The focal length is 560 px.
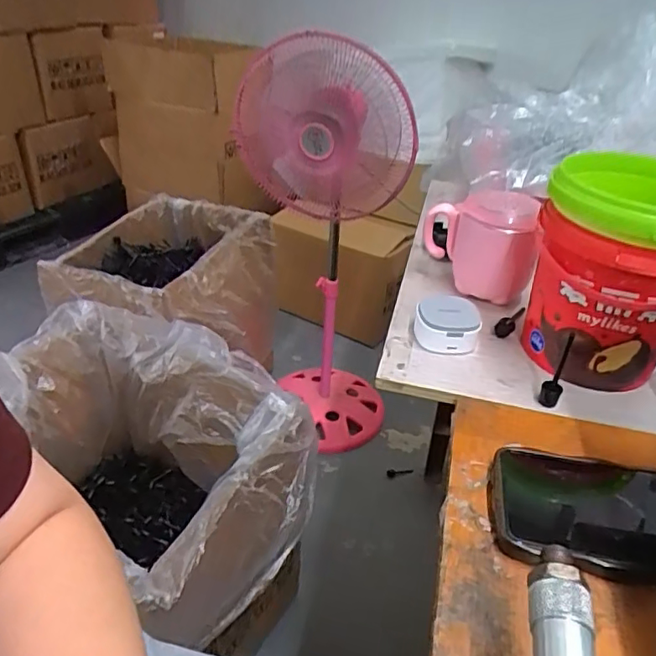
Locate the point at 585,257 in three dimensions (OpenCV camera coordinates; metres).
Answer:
(0.180, -0.050, 0.393)

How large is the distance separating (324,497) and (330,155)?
71.8cm

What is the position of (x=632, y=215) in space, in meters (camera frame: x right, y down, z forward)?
(0.198, -0.074, 0.367)

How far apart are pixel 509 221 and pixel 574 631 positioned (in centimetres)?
34.9

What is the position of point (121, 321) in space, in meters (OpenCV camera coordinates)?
(-0.336, -0.010, 0.913)

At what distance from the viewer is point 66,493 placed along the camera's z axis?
306 mm

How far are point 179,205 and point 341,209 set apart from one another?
0.533m

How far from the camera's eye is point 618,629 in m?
0.283

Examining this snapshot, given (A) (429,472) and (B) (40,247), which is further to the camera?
(B) (40,247)

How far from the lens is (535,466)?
0.490m

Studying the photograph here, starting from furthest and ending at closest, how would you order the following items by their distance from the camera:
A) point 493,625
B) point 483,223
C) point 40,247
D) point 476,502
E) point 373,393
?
point 40,247
point 373,393
point 483,223
point 476,502
point 493,625

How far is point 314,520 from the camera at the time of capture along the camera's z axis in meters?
1.178

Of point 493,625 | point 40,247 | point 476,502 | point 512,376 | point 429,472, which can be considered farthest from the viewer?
point 40,247

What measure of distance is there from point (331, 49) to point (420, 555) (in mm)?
958

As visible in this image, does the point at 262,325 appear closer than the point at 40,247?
Yes

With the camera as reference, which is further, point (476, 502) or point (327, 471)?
point (327, 471)

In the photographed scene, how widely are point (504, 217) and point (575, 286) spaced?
0.101 meters

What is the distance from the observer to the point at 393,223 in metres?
1.666

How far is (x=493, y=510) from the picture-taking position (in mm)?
340

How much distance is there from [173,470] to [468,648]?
2.723 feet

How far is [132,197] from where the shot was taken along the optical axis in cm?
201.5

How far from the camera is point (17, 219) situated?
2132 millimetres

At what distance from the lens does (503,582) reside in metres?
0.304
